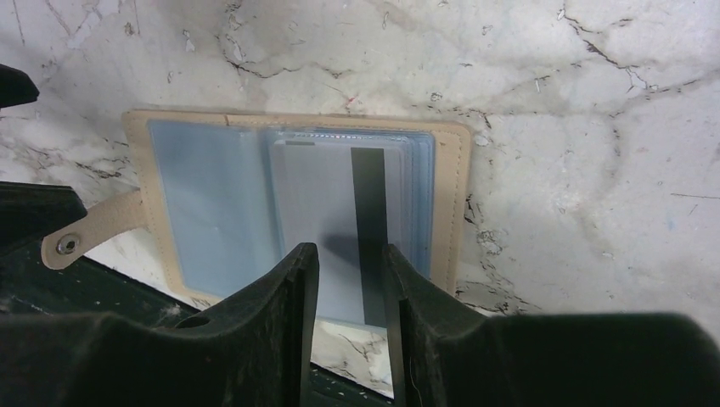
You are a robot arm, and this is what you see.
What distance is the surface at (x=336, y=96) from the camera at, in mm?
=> 146 mm
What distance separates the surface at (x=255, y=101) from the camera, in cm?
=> 15.6 cm
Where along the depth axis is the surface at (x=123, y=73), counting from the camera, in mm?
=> 169 mm
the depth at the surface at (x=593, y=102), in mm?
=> 122 mm
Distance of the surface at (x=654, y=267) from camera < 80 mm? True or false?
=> false
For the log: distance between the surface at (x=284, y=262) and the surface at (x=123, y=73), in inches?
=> 5.0 in
